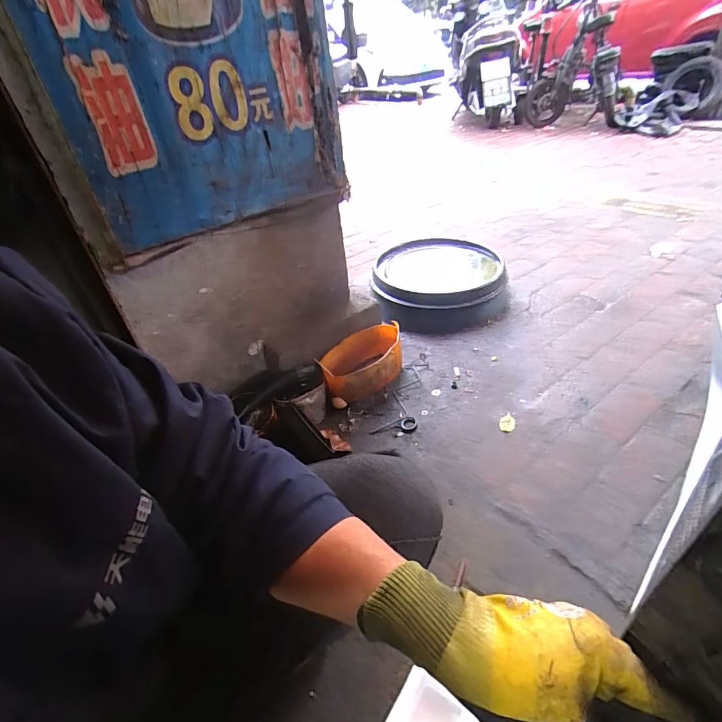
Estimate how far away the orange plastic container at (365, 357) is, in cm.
103.4
